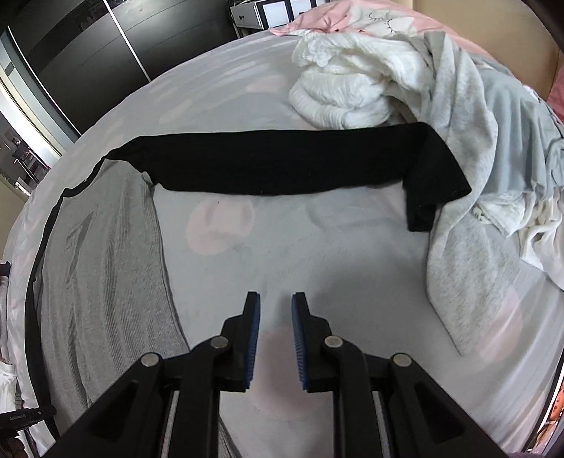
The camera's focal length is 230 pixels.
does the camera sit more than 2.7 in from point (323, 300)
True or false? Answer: true
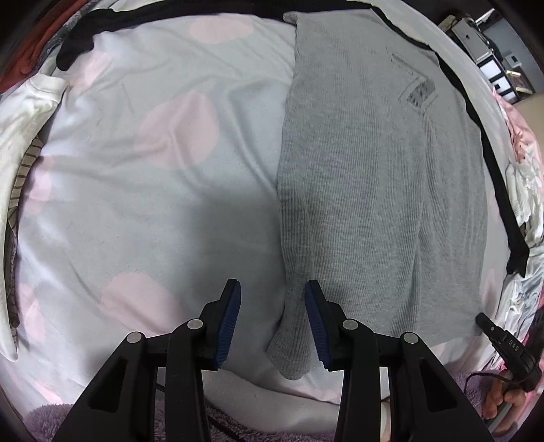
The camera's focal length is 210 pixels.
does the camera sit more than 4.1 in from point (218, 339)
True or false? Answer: false
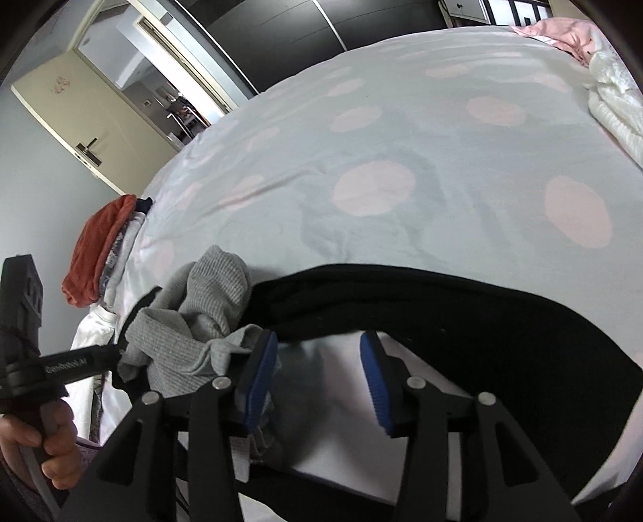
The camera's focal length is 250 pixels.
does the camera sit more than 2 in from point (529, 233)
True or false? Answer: true
